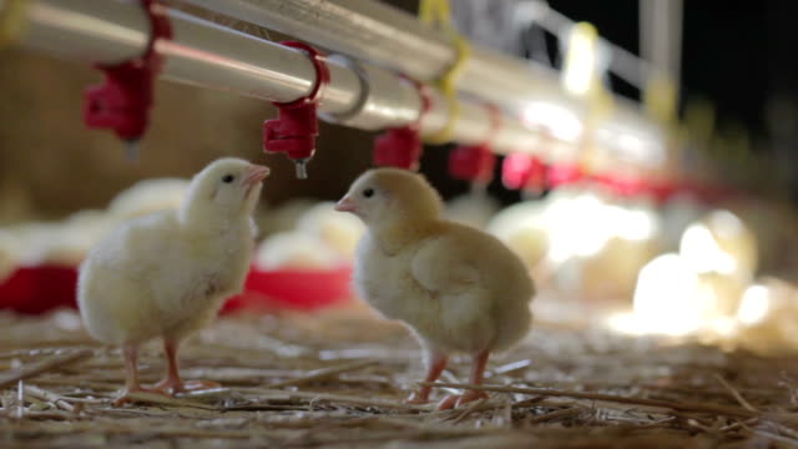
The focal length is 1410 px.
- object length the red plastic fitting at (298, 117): 5 centimetres.
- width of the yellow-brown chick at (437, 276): 6 centimetres.
